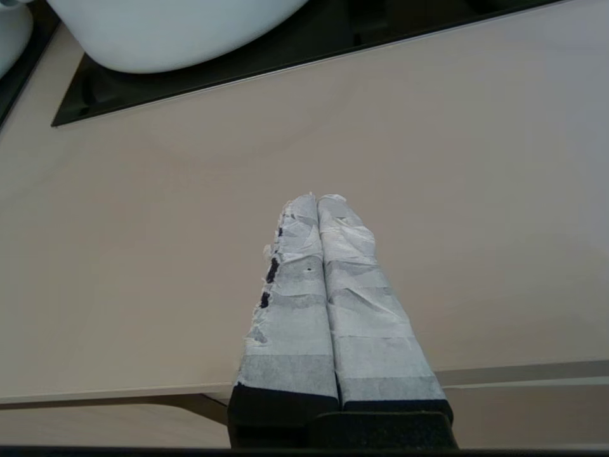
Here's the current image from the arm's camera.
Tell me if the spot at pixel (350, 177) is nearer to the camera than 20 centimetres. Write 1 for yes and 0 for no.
0

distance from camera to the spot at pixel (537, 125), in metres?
0.256 metres

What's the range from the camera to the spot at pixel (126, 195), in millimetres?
309 millimetres

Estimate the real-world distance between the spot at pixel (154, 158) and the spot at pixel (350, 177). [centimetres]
16.3 centimetres

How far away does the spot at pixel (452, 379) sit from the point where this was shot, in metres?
0.185 metres

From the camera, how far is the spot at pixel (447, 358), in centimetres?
18.9 centimetres

